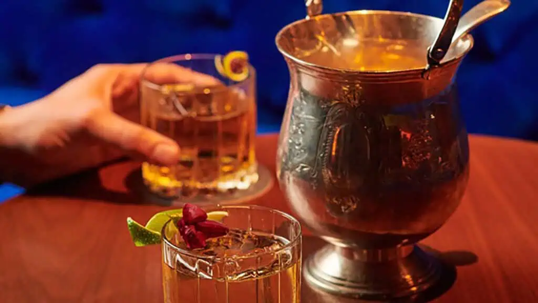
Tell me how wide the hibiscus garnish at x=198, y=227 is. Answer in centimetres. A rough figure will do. 3
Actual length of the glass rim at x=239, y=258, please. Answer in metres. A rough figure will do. 0.08
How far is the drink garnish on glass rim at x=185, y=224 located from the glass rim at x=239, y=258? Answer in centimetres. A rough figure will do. 4
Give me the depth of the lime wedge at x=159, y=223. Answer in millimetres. 711
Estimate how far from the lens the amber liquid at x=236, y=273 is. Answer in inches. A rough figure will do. 26
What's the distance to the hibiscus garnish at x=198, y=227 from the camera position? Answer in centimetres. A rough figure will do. 68
